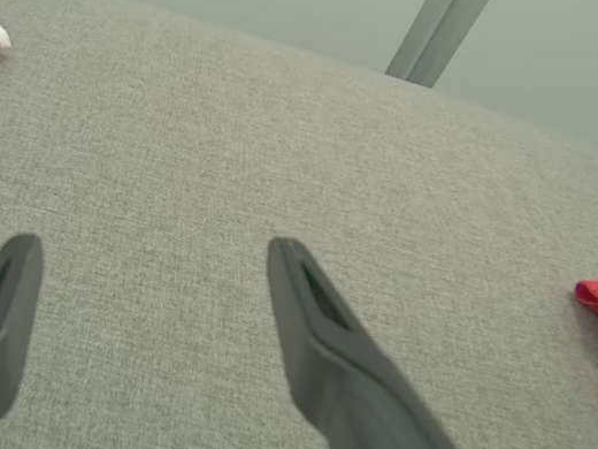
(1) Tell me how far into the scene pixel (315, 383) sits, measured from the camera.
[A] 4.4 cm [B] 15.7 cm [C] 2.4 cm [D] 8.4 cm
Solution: D
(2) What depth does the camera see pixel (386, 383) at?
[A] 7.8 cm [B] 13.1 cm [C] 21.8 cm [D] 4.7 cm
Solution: A
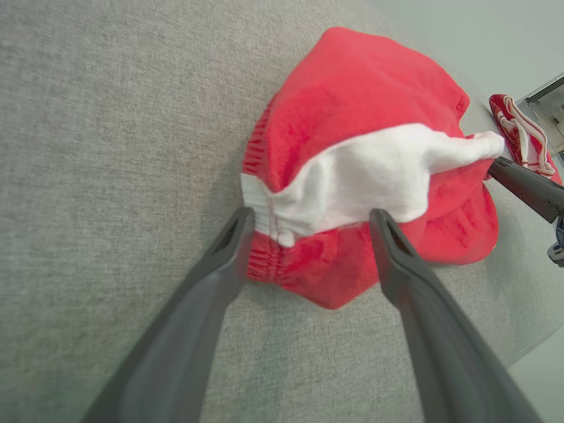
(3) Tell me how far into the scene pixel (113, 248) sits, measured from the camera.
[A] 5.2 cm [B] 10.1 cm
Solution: B
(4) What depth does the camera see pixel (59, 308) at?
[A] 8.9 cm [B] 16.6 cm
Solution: A
